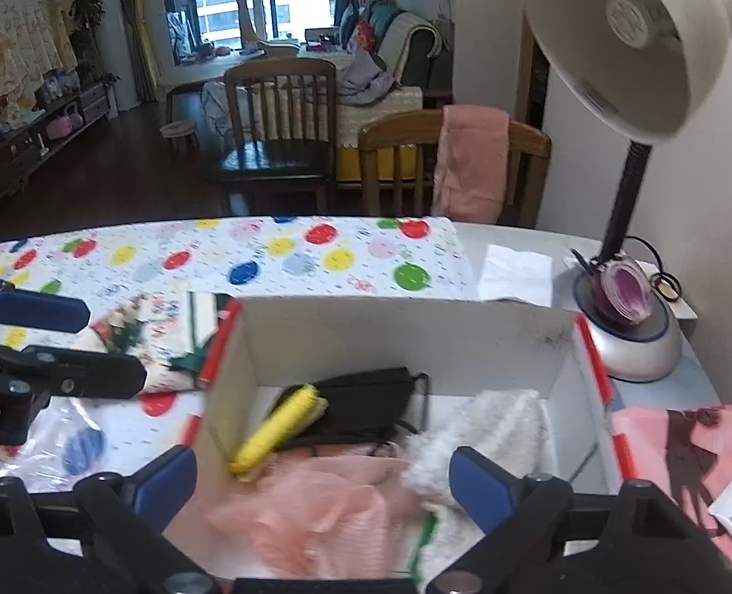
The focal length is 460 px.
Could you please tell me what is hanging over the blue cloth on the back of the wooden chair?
Nothing; and the cloth is pink, not blue.
Checking: how far is the white fluffy cloth near x=489, y=437 from the pink cloth near x=323, y=517?
4.4 inches.
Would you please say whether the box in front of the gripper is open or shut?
It is open.
Is the black face mask near x=366, y=394 at less than 7 inches from the camera? Answer yes or no.
No.
Could you figure out which of the dotted tablecloth near x=274, y=253 and the Christmas-print cloth near x=157, y=327 is farther away?
The dotted tablecloth.
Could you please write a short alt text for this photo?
A robot gripper's view of a box of assorted cloth items on a table beside a desk lamp, with a living room behind.
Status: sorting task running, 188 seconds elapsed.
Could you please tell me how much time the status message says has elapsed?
188 seconds
